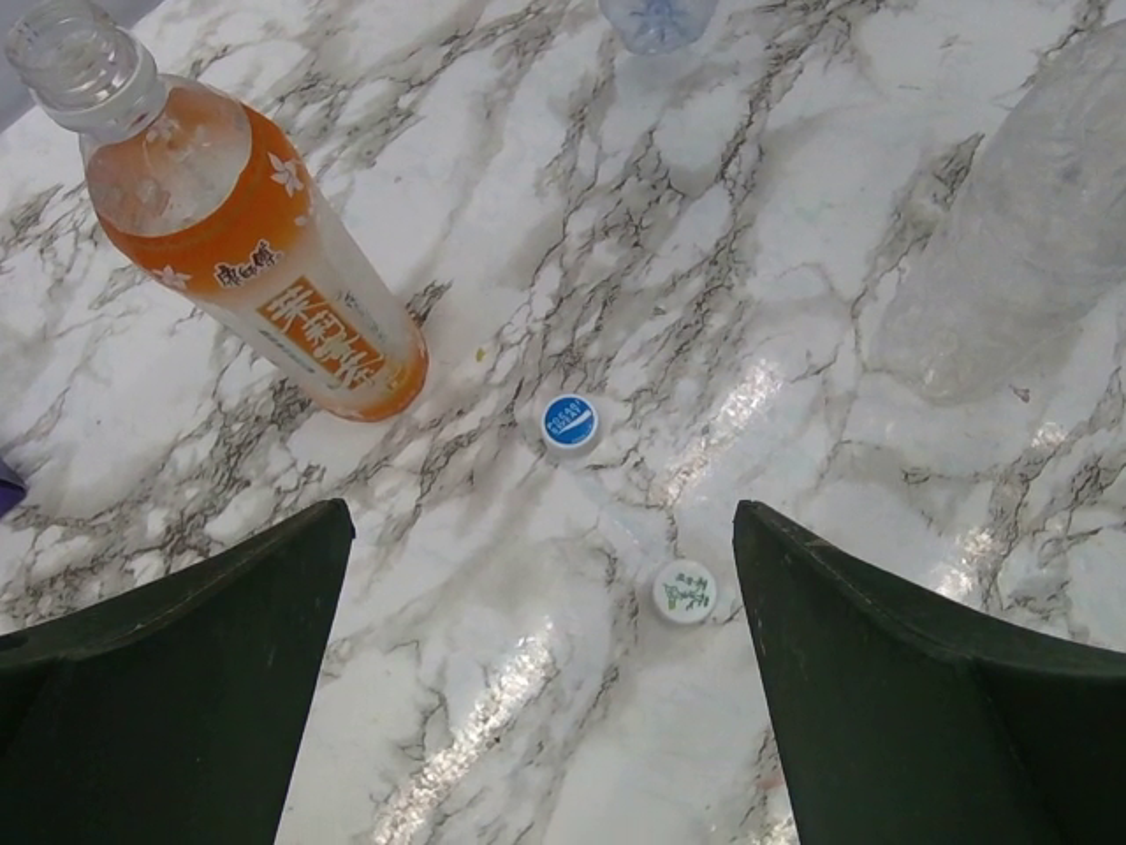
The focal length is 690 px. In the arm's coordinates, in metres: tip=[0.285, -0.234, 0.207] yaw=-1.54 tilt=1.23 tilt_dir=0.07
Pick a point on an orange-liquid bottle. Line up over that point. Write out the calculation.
Orange-liquid bottle: pixel (266, 264)
Where the gripper would land: (599, 608)
Offset right in the image ≈ -0.097 m
Offset up in the image ≈ 0.094 m
Image right, in the arm's axes = (cos(yaw), sin(yaw)) = (cos(-1.54), sin(-1.54)) = (0.031, -1.000)
Image up, in the arm's axes = (-sin(yaw), cos(yaw)) = (1.000, 0.031)
Move = offset right × image right + offset up × image up = -0.097 × (0.031, -1.000) + 0.094 × (1.000, 0.031) = (0.091, 0.100) m
Target = tip + move = (0.285, -0.234) + (0.091, 0.100) = (0.376, -0.134) m
Distance to move = √(0.091² + 0.100²) = 0.135 m
Lined up before the move (within 0.02 m)? 0.135 ≥ 0.02, so no
